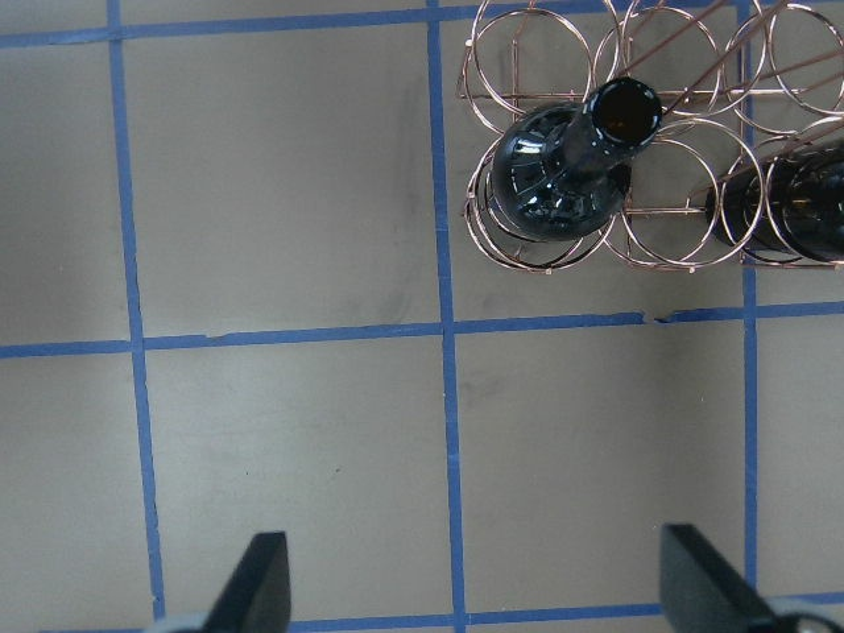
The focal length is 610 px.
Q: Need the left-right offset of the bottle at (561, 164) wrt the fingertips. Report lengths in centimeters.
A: right: 4.9
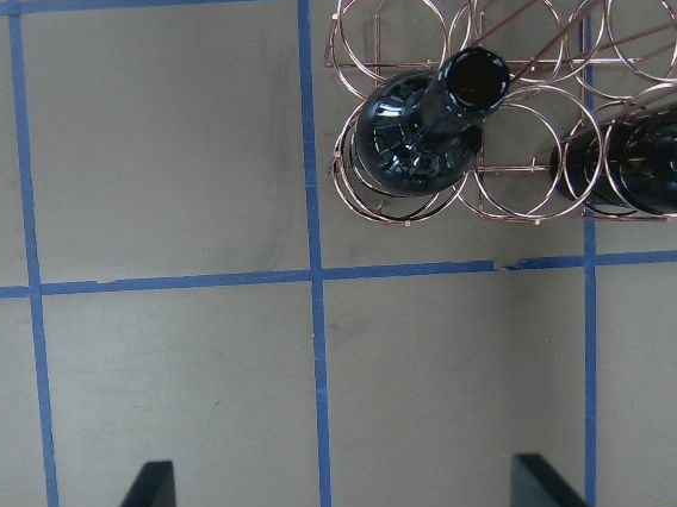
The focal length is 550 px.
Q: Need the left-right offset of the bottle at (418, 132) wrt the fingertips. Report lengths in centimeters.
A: right: 4.8
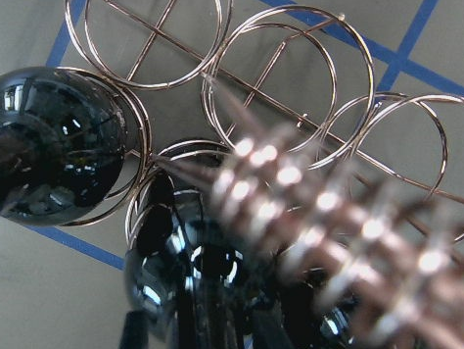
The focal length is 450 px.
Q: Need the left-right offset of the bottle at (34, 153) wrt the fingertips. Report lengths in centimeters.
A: left: 5.6
